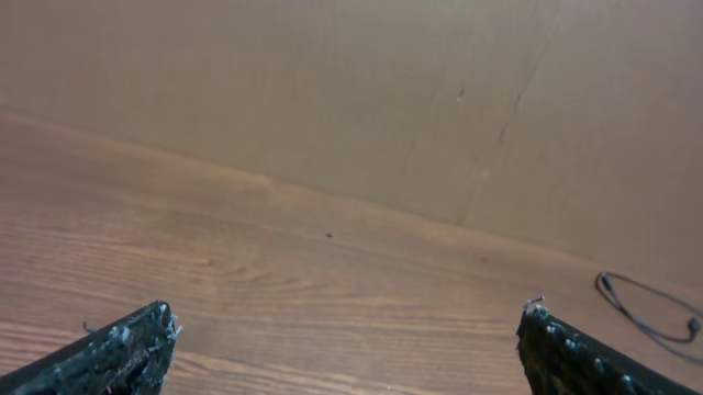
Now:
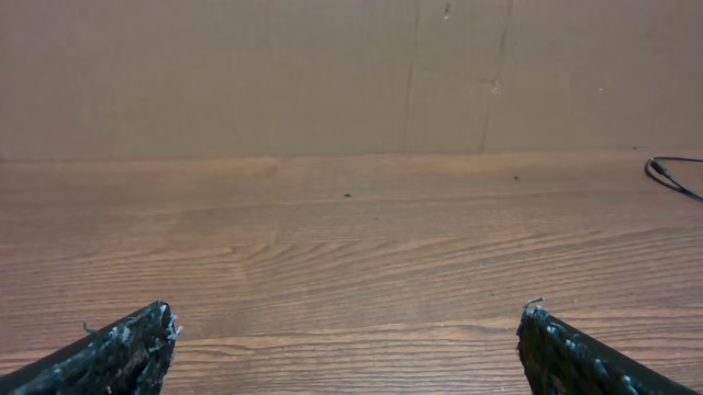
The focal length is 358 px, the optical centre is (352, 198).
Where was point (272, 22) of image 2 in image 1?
[305, 58]
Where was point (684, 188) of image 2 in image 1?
[623, 308]
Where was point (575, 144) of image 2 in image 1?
[541, 240]
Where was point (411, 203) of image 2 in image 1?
[385, 259]
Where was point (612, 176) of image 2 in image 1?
[567, 280]
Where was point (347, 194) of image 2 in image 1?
[329, 234]
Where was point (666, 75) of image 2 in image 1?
[629, 203]
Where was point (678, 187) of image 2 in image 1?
[618, 305]
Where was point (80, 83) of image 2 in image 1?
[104, 58]
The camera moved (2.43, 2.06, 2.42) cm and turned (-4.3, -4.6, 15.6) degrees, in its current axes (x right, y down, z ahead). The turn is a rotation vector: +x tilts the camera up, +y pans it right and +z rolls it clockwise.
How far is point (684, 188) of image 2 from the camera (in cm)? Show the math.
Match in image 1: (623, 308)
Lens distortion: small
With the camera's turn undone = (623, 308) rotated by (4.3, 4.6, -15.6) degrees = (685, 202)
Disparity in y = 202 − 188 = 14 px
Pixels from centre = 202 − 198 = 4 px
Depth = (focal length × move down − pixels from centre × move ahead) ÷ disparity = (358 × 2.06 − 4 × 2.42) ÷ 14 = (737.48 − 9.68) ÷ 14 = 727.8 ÷ 14 = 52.0 cm
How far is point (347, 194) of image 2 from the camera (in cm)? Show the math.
Match in image 1: (329, 234)
Lens distortion: small
With the camera's turn undone = (329, 234) rotated by (4.3, 4.6, -15.6) degrees = (364, 208)
Disparity in x = 364 − 347 = 17 px
Pixels from centre = 364 − 352 = 12 px
Depth = (focal length × move right − pixels from centre × move ahead) ÷ disparity = (358 × 2.43 − 12 × 2.42) ÷ 17 = (869.94 − 29.04) ÷ 17 = 840.9 ÷ 17 = 49.5 cm
